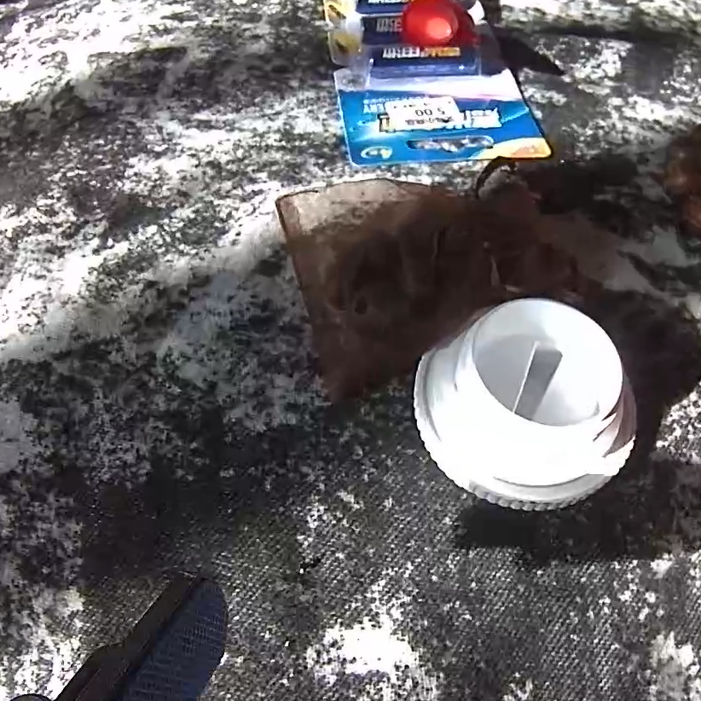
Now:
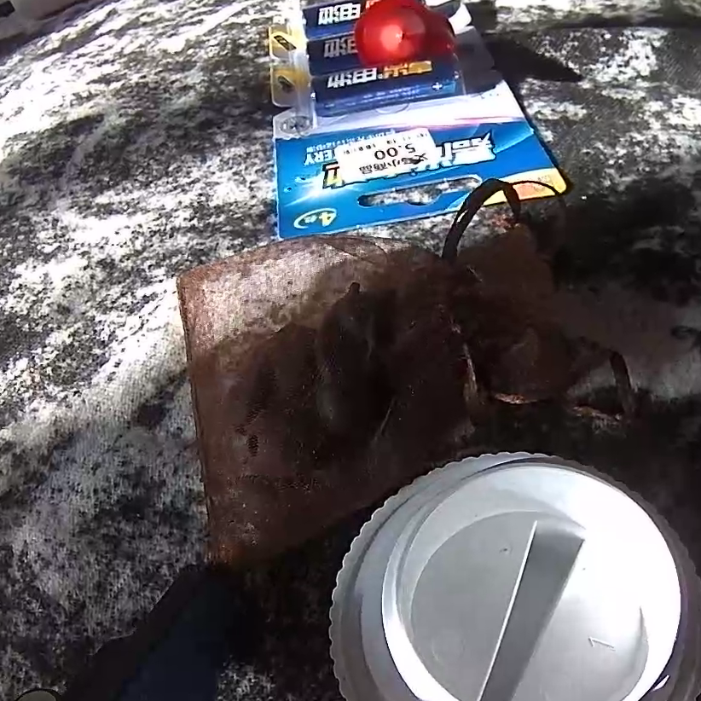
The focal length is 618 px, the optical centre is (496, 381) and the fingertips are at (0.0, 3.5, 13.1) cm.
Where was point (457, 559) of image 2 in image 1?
[498, 349]
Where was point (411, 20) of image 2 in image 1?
[448, 16]
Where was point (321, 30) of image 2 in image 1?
[371, 8]
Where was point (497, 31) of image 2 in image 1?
[502, 26]
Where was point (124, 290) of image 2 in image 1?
[235, 185]
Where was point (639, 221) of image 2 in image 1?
[599, 181]
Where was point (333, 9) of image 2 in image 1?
out of view
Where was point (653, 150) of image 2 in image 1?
[612, 134]
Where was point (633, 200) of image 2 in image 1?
[595, 167]
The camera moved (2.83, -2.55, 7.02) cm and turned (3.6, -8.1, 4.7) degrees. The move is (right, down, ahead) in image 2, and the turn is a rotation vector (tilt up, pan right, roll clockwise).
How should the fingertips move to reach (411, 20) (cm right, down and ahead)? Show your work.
In image 1: (448, 16)
Lens distortion: noticeable, but triangulation still works here
Without the rotation = (448, 16) rotated by (-3.6, 8.1, -4.7) degrees = (508, 69)
Parallax in x = 508 - 411 = 97 px
Pixels from centre = 508 - 496 = 12 px
Depth = (focal length * move right - pixels from centre * move ahead) / parallax = (618 * 2.83 - 12 * 7.02) / 97 = (1748.94 - 84.24) / 97 = 1664.7 / 97 = 17.2 cm
Right of the camera ~ -2.7 cm
Down from the camera ~ -11.5 cm
From the fingertips = (right, down, depth) - fingertips = (-2.7, -11.5, 17.2) - (0.0, 3.5, 13.1) = (-2.7, -15.0, 4.1) cm
Would closing now pinch that exact spot? no
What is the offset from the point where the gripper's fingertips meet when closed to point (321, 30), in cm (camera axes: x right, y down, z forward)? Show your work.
In image 1: (371, 8)
Lens distortion: noticeable, but triangulation still works here
Without the rotation = (371, 8) rotated by (-3.6, 8.1, -4.7) degrees = (436, 73)
Parallax in x = 436 - 321 = 115 px
Pixels from centre = 436 - 496 = -60 px
Depth = (focal length * move right - pixels from centre * move ahead) / parallax = (618 * 2.83 - (-60) * 7.02) / 115 = (1748.94 - (-421.2)) / 115 = 2170.14 / 115 = 18.9 cm
Right of the camera ~ -6.2 cm
Down from the camera ~ -12.6 cm
From the fingertips = (right, down, depth) - fingertips = (-6.2, -12.6, 18.9) - (0.0, 3.5, 13.1) = (-6.2, -16.1, 5.8) cm
Would closing now pinch that exact spot? no
